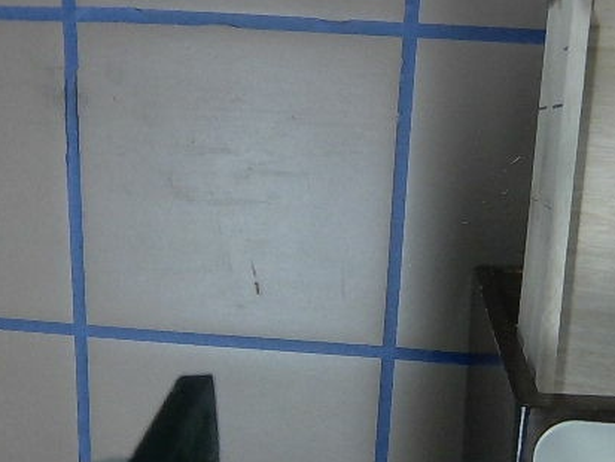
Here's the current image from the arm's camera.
[request] Give me the depth of the point at (282, 361). Tell me briefly.
[reply] It's 0.54 m away.
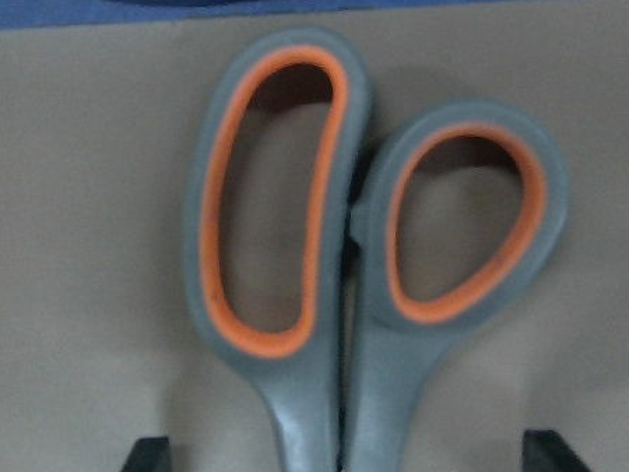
[request] Give me the depth of the point at (414, 208). Tell me briefly.
[reply] It's 0.15 m away.
